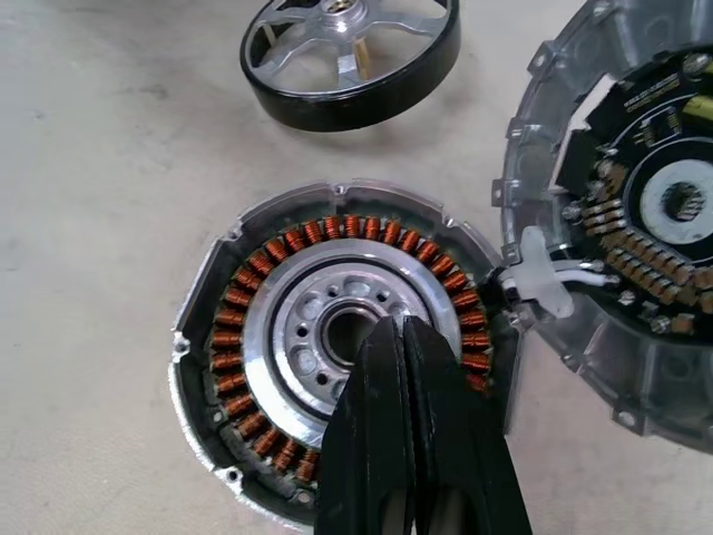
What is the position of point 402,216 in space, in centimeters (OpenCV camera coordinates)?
(1.5, -1.4, 13.5)

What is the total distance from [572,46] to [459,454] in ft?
0.288

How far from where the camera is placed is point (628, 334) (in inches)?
3.60

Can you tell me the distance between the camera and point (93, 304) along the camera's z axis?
0.140 meters

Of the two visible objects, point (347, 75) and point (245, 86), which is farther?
point (245, 86)

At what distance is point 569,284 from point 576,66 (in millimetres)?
49

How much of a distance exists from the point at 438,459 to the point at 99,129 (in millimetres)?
169

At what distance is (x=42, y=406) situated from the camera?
127 mm

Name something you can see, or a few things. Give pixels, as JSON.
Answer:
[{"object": "motor housing", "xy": [344, 362]}]

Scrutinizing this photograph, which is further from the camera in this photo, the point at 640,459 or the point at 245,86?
the point at 245,86

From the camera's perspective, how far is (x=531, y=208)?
0.367 ft

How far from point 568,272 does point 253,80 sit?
4.73 inches

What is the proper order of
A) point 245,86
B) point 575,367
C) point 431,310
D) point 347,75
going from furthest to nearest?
point 245,86
point 347,75
point 431,310
point 575,367

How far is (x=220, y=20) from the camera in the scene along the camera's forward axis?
192mm

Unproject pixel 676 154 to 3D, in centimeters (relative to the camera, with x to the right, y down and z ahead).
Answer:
(6.1, -2.0, 8.3)

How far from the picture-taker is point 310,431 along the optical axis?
0.109 m

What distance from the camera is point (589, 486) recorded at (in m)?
0.129

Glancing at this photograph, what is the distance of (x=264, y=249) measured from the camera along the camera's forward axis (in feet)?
0.427
